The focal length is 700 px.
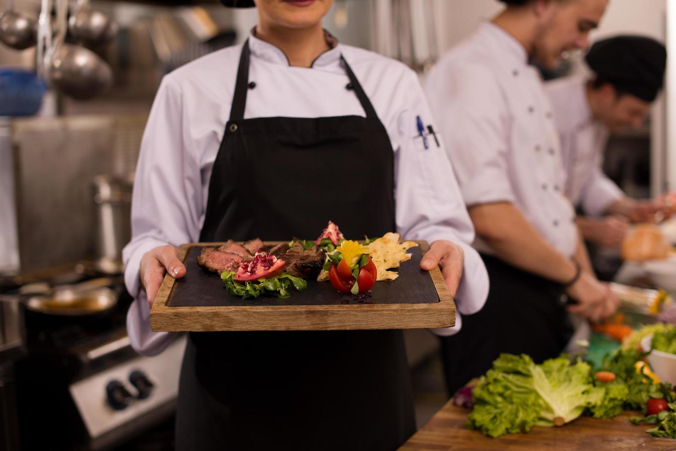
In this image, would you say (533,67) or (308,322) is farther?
(533,67)

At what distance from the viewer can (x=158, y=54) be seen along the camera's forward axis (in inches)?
159

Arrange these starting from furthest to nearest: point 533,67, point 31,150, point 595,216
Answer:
point 595,216, point 31,150, point 533,67

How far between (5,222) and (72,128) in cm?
54

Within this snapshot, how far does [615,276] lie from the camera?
3.23 metres

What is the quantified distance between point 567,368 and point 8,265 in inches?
90.4

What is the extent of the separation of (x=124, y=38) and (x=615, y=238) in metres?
2.83

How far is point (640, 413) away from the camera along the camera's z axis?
1.44m

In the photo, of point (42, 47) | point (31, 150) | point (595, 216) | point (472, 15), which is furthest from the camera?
point (472, 15)

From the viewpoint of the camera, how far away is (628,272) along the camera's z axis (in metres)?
3.21

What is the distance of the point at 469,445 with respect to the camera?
1.36 meters

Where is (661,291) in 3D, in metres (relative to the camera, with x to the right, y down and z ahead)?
(1.14, 0.23, 2.48)

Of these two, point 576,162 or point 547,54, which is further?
point 576,162

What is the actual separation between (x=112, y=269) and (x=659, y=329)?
214 cm

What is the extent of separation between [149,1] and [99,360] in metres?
2.37

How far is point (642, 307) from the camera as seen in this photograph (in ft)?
8.18

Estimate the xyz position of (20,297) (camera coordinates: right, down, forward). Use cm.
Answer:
(-115, 26, 255)

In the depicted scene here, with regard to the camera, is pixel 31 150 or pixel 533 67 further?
pixel 31 150

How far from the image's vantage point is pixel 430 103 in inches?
85.7

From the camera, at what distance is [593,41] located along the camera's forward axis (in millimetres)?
5195

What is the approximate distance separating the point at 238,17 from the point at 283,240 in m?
2.99

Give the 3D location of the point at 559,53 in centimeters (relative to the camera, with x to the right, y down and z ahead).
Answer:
(73, -57, 233)

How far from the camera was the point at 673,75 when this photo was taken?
2.35 m
